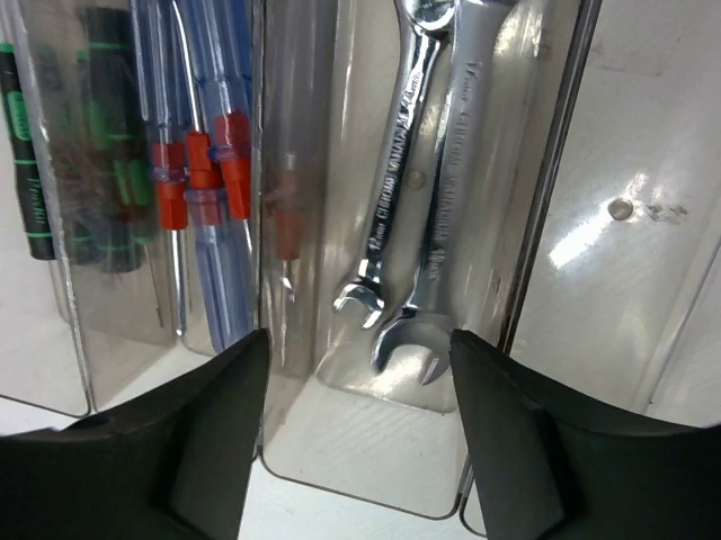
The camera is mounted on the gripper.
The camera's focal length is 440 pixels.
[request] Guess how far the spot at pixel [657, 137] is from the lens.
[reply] Its depth is about 156mm.
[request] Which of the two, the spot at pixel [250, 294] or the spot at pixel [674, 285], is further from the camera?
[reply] Looks like the spot at pixel [250, 294].
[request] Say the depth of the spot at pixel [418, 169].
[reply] 179mm from the camera.
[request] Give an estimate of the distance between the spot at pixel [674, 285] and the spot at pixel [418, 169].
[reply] ~110mm
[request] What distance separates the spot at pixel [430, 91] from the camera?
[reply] Roughly 167mm from the viewpoint.
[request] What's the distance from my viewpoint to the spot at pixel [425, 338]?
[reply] The camera is 205mm from the spot at pixel [425, 338].
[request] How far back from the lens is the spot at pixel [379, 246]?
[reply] Around 194mm.
